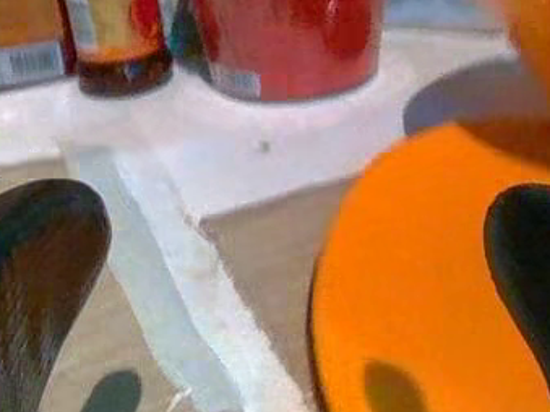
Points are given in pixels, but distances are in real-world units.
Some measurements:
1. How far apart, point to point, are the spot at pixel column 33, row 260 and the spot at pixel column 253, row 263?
Approximately 17.5 cm
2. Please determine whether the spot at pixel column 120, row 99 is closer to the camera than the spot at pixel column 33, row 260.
Nope
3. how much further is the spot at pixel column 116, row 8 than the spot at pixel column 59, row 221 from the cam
Approximately 28.6 cm
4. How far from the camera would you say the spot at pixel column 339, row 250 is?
Approximately 23.1 cm
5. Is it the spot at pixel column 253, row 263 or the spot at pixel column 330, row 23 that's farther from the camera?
The spot at pixel column 330, row 23
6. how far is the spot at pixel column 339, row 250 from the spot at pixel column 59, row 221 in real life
Approximately 15.3 cm
